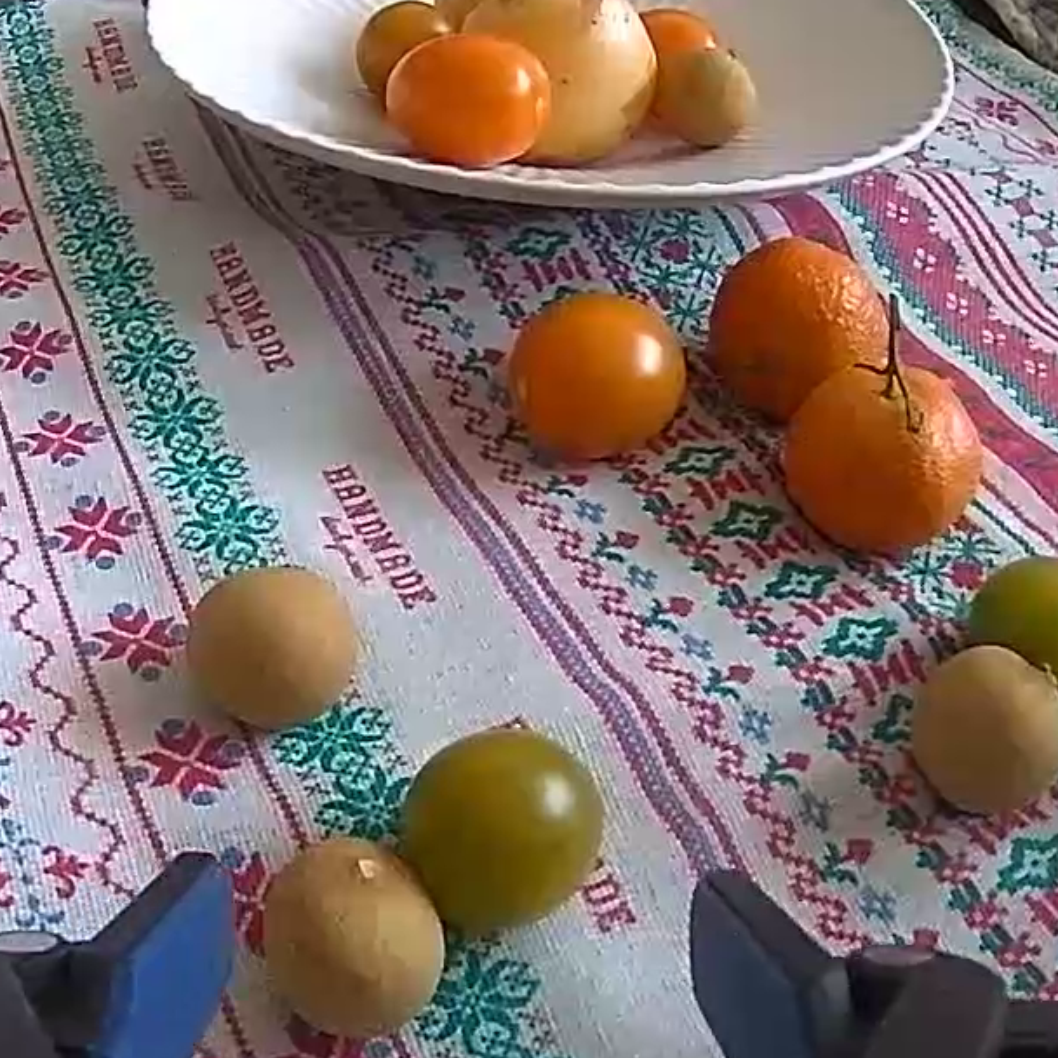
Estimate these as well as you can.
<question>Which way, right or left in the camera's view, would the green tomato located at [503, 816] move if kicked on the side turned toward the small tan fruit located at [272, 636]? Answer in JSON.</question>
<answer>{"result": "right"}</answer>
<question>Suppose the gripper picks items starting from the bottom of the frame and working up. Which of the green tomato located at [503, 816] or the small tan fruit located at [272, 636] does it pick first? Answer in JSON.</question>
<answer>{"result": "the green tomato"}</answer>
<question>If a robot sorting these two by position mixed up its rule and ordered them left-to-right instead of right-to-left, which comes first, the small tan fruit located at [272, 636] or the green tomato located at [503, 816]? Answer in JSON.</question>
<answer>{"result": "the small tan fruit"}</answer>
